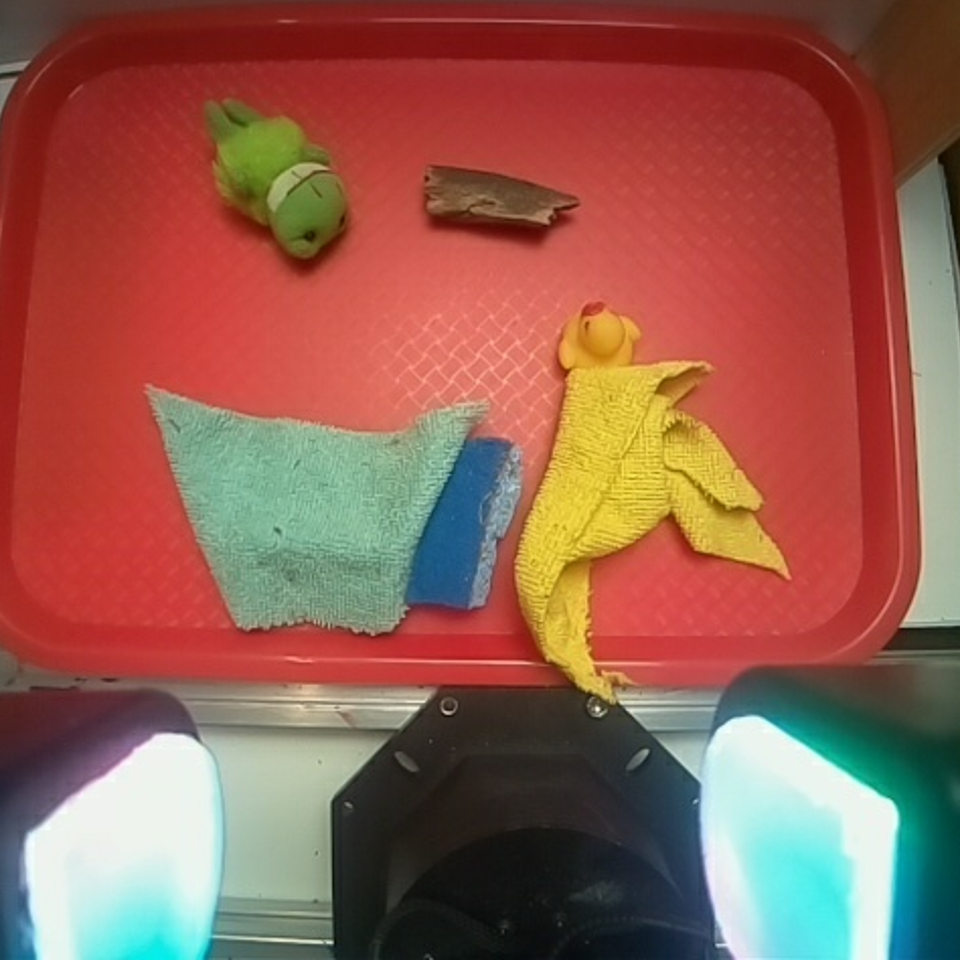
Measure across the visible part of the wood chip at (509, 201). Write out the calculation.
Actual span ~ 6.4 cm
Edge pixels: (425, 191), (571, 209)
Span in pixels = sqrt((571 - 425)**2 + (209 - 191)**2) = 147 px
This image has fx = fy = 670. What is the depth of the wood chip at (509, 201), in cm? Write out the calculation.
Depth = focal length * actual span / span in pixels = 670 * 6.4 / 147 = 29.2 cm
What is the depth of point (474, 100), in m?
0.304
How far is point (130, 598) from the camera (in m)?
0.287
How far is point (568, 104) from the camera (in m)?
0.303
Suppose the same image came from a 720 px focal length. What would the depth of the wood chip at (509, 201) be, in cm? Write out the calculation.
Depth = focal length * actual span / span in pixels = 720 * 6.4 / 147 = 31.3 cm
